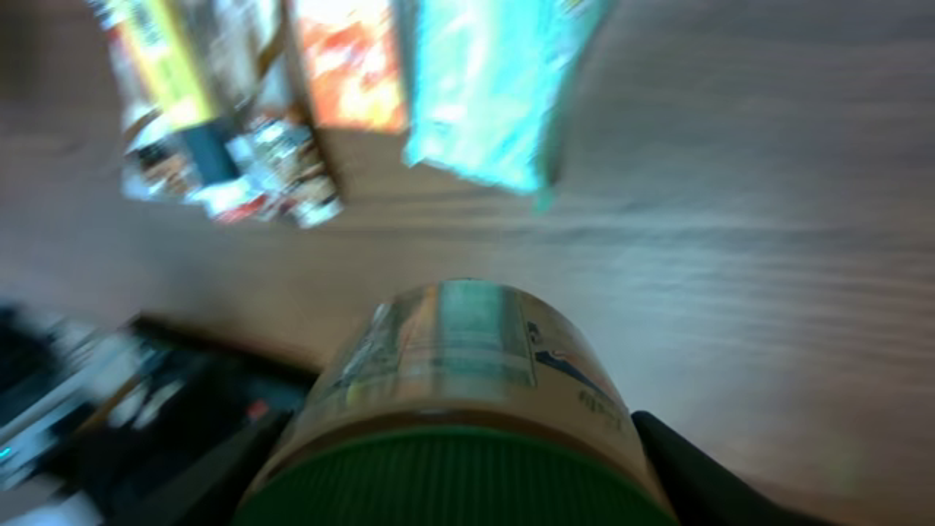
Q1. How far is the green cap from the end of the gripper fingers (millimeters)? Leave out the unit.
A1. 39

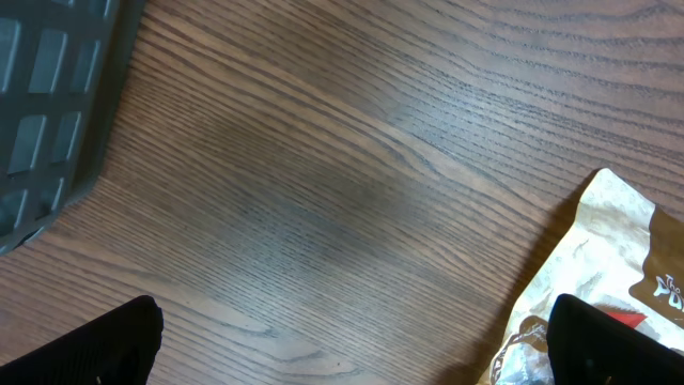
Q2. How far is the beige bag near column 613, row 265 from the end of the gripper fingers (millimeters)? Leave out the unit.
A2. 178

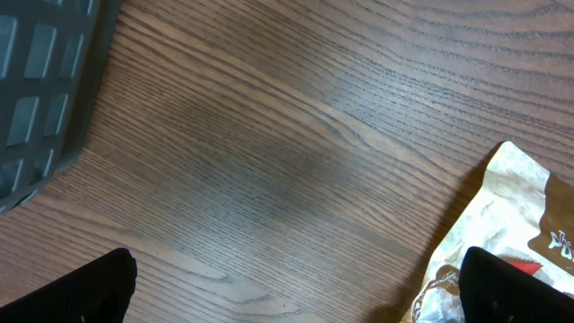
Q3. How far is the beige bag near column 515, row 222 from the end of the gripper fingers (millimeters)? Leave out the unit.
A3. 178

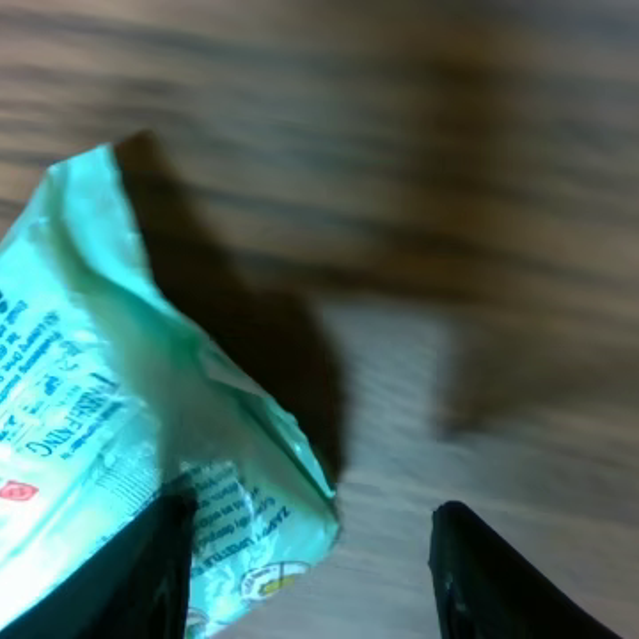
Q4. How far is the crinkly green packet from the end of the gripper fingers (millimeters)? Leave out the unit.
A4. 43

